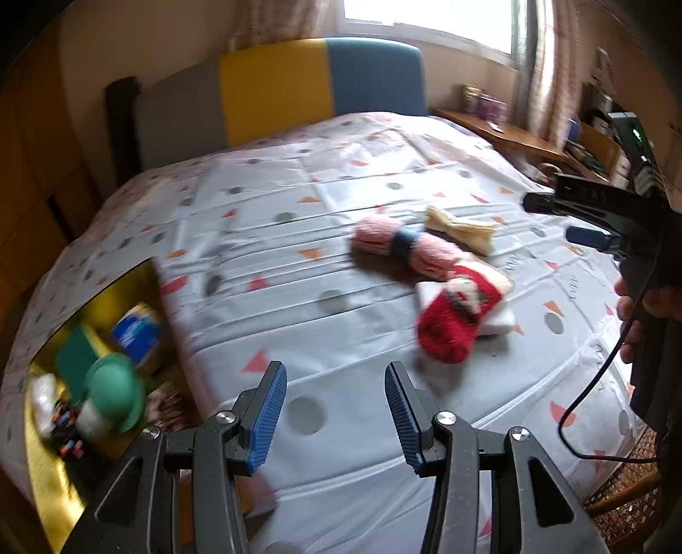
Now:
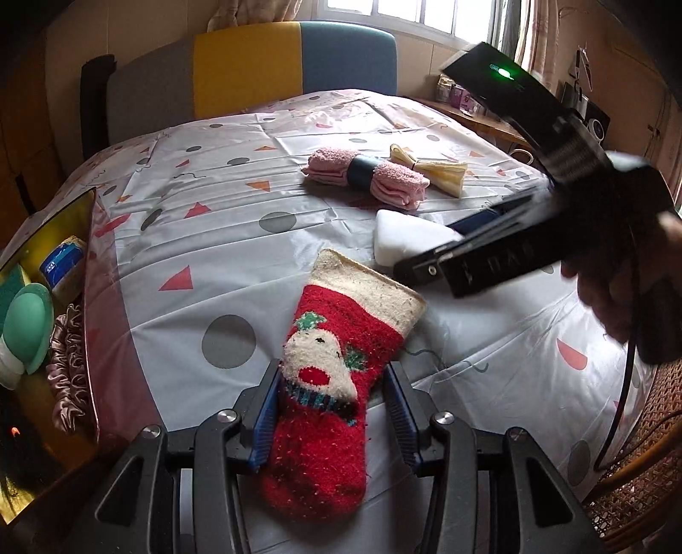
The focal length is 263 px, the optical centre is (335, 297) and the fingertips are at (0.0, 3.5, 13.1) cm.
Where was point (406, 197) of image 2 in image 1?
[441, 271]
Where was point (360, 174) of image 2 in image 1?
[401, 247]
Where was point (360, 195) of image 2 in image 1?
[401, 265]
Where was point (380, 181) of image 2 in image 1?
[419, 256]
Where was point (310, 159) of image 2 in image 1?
[356, 231]
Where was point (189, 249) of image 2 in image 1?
[259, 329]
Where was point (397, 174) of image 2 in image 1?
[433, 251]
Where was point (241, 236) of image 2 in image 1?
[303, 317]
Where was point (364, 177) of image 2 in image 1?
[404, 251]
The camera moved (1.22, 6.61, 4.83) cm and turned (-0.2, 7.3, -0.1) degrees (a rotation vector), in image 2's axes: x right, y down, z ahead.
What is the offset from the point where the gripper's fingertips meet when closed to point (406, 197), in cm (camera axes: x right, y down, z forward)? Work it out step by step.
Match in image 1: (441, 271)
Lens distortion: too large to triangulate
Depth ≈ 22.4 cm
Right of the camera ≈ 6.6 cm
Down from the camera ≈ -9.2 cm
Offset = (right, down, depth) - fingertips = (6.6, -9.2, 22.4) - (0.0, 3.5, 13.1) = (6.6, -12.7, 9.3) cm
Between the fingers? no
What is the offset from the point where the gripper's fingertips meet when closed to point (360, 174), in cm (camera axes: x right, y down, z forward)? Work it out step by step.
Match in image 1: (401, 247)
Lens distortion: too large to triangulate
Depth ≈ 23.2 cm
Right of the camera ≈ 2.4 cm
Down from the camera ≈ -11.8 cm
Offset = (right, down, depth) - fingertips = (2.4, -11.8, 23.2) - (0.0, 3.5, 13.1) = (2.4, -15.3, 10.1) cm
Between the fingers? no
